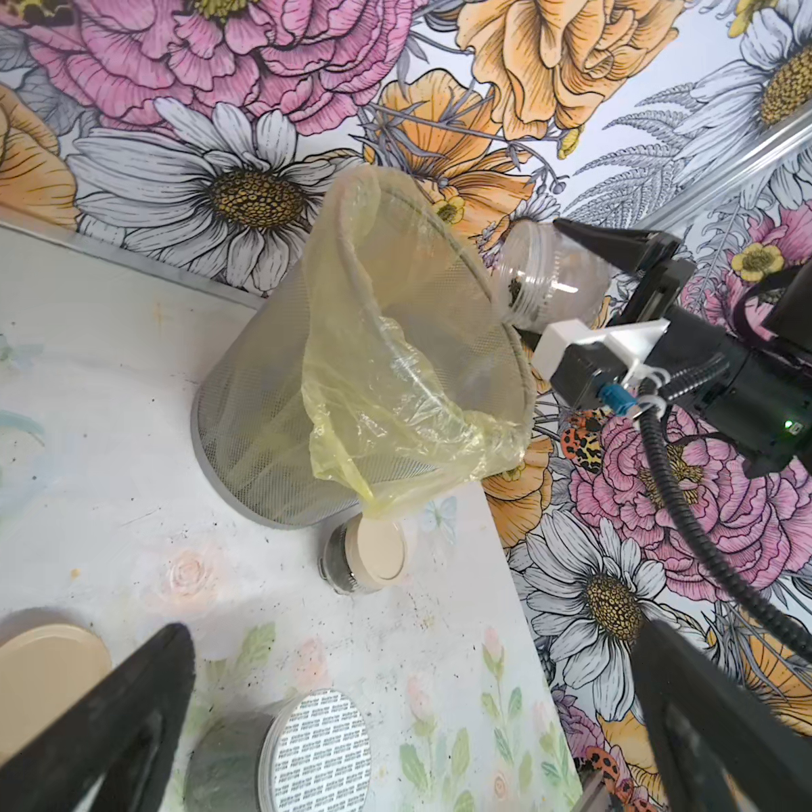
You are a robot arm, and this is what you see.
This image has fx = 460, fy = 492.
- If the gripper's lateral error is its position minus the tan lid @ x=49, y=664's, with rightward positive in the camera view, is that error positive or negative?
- positive
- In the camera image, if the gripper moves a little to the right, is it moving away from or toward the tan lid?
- away from
